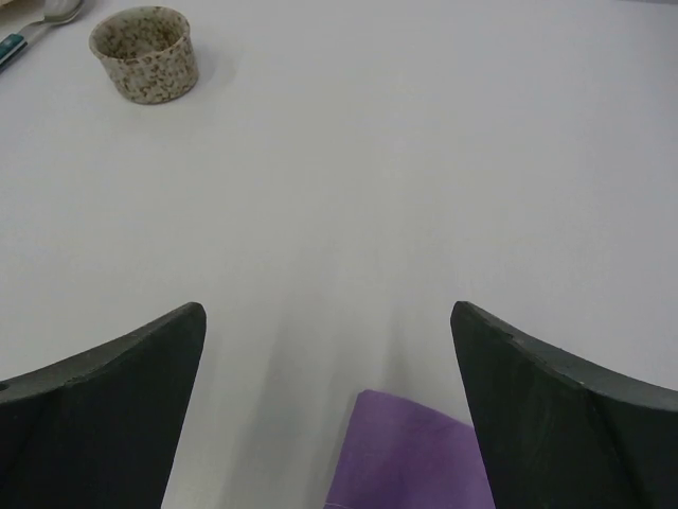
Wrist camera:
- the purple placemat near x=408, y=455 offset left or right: right by 3 cm
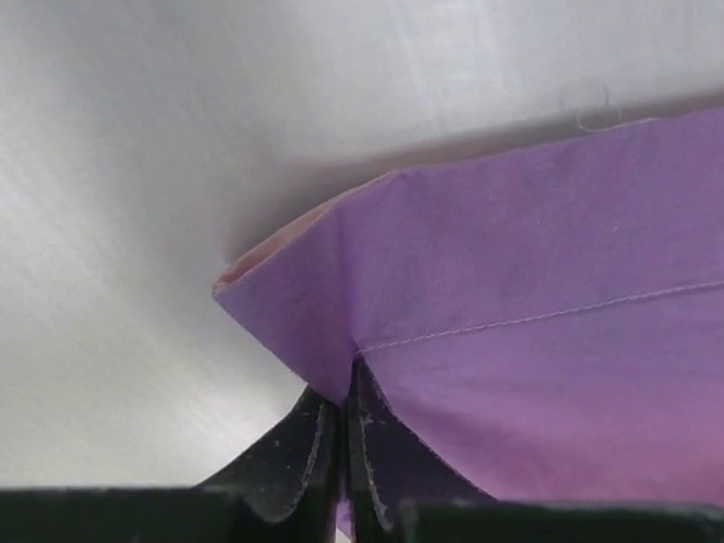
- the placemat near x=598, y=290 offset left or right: right by 6 cm
